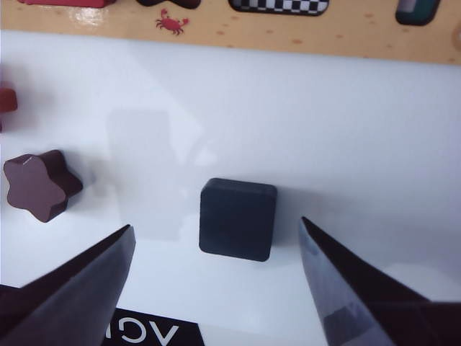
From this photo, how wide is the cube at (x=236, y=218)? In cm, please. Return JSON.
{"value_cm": 3.1}
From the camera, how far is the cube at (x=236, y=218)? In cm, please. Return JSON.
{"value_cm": 13.5}
